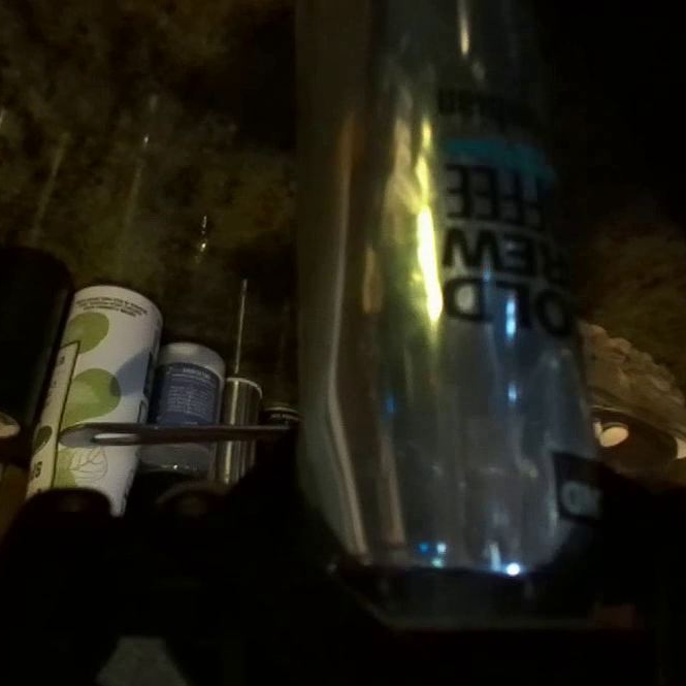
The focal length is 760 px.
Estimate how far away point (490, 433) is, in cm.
12.3
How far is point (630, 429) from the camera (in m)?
0.390
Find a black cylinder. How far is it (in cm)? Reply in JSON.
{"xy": [25, 290], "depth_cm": 37.6}
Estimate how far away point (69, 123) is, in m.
0.317
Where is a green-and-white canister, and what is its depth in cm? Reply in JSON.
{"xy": [98, 390], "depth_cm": 36.9}
